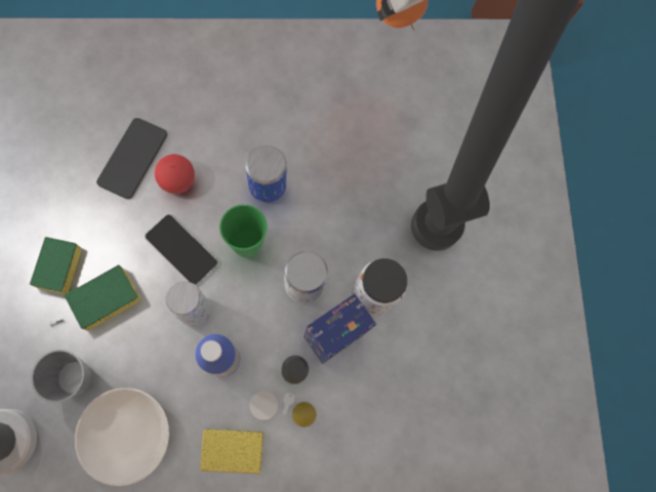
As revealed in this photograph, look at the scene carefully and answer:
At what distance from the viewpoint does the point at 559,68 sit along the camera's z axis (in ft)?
7.267

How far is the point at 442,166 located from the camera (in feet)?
3.901

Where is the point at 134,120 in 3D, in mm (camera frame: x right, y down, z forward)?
(-384, -249, 1157)

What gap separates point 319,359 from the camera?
1.062 metres

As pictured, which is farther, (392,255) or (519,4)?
(392,255)

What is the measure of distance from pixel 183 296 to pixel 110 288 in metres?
0.182

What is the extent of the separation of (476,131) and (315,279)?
0.361m

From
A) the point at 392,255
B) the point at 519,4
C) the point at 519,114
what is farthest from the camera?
the point at 392,255

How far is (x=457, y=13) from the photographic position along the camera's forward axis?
7.363 feet

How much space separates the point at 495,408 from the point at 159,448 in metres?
0.594

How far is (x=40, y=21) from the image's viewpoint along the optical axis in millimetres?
1207

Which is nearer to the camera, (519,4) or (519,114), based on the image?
(519,4)

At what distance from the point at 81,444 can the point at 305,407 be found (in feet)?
1.255

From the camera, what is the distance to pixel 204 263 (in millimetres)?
1094

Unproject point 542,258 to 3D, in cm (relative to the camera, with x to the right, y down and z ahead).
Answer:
(41.0, 2.5, 115.5)

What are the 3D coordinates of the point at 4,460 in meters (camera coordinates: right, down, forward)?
(-0.538, 0.357, 0.958)

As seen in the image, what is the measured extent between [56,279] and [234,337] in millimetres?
335

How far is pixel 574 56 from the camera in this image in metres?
2.232

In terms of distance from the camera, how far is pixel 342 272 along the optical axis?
1.119 meters

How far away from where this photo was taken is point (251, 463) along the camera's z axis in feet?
3.236

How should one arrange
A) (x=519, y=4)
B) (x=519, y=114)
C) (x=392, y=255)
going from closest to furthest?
(x=519, y=4) → (x=519, y=114) → (x=392, y=255)

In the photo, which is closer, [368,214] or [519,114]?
[519,114]

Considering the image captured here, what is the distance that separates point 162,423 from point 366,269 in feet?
1.438
